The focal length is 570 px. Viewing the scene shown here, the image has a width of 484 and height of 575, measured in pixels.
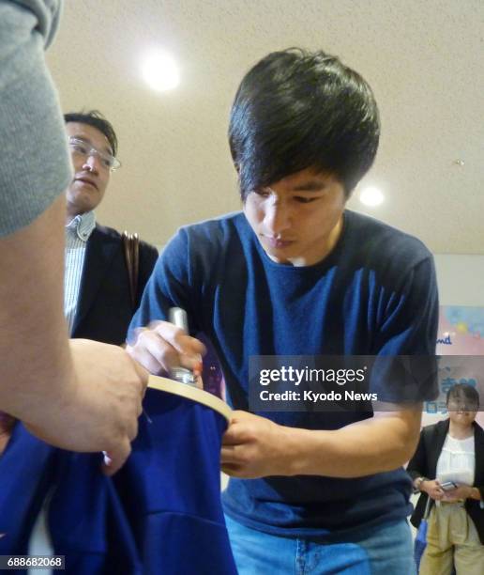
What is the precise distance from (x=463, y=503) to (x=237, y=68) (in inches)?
62.0

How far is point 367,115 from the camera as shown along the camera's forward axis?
0.66m

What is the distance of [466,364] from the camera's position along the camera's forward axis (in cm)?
149

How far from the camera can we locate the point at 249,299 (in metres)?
0.73

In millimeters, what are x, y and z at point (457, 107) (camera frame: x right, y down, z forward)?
(673, -561, 1790)

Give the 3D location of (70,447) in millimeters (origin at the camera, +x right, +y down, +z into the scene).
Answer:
(-103, 97, 346)

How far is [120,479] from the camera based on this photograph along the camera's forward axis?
1.35ft

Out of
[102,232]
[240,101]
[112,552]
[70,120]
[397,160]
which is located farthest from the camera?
[397,160]

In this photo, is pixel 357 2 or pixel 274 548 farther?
pixel 357 2

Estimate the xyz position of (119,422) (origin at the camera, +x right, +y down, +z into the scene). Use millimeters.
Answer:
(-75, 83, 351)

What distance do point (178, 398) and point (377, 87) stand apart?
1526 mm

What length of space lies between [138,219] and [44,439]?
1.86 metres

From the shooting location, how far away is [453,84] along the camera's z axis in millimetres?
1693

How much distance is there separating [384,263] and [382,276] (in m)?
0.02

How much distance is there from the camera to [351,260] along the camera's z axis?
715mm

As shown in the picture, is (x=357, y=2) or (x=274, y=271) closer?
(x=274, y=271)

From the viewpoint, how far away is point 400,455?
0.68 meters

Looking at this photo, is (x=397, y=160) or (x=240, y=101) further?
(x=397, y=160)

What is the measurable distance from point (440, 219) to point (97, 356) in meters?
2.16

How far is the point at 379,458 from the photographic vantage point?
0.65m

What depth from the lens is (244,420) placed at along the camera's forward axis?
533 mm

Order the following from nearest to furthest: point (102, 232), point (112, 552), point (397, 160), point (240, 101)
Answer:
point (112, 552), point (240, 101), point (102, 232), point (397, 160)

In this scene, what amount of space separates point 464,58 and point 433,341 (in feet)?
3.92
